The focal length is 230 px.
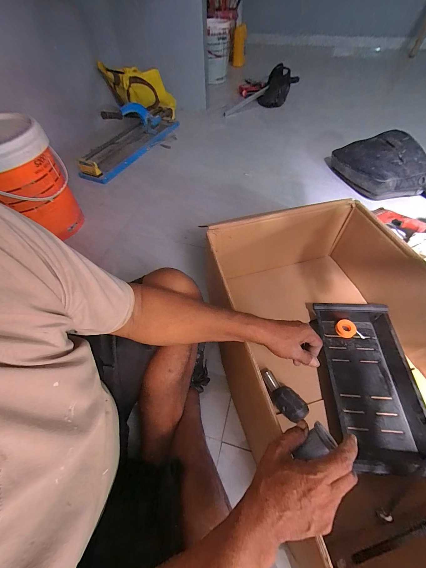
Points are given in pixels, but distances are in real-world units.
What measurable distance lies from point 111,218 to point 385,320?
1.11m

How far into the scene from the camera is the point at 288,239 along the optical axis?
2.369 feet

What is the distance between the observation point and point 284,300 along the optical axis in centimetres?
72.8

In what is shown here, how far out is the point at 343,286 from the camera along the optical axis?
790 millimetres

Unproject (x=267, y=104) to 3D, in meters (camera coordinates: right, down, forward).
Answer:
(0.411, -1.354, 1.718)

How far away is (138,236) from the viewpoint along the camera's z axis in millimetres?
965

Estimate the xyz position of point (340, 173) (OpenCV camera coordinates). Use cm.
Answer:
(59.7, -52.1, 107.1)

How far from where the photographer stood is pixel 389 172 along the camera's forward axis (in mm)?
970

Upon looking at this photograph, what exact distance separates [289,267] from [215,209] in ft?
1.53

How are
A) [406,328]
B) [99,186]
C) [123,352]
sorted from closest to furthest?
1. [123,352]
2. [406,328]
3. [99,186]

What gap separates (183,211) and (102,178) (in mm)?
499

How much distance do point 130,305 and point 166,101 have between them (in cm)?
167.2

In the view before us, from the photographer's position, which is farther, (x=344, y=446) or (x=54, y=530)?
(x=344, y=446)

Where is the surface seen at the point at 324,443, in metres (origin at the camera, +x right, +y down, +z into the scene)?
(0.158, 0.226, 0.323)

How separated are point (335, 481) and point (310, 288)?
55.4cm

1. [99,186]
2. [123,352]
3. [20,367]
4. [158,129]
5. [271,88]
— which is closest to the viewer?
[20,367]

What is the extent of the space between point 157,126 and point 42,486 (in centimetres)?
179.2

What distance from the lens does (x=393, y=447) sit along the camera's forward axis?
51.2cm

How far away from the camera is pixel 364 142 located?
3.498 ft

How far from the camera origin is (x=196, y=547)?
28.1 centimetres

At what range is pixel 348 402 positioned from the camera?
1.875 feet

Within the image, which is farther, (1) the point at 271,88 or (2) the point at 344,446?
(1) the point at 271,88

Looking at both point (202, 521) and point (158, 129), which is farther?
point (158, 129)
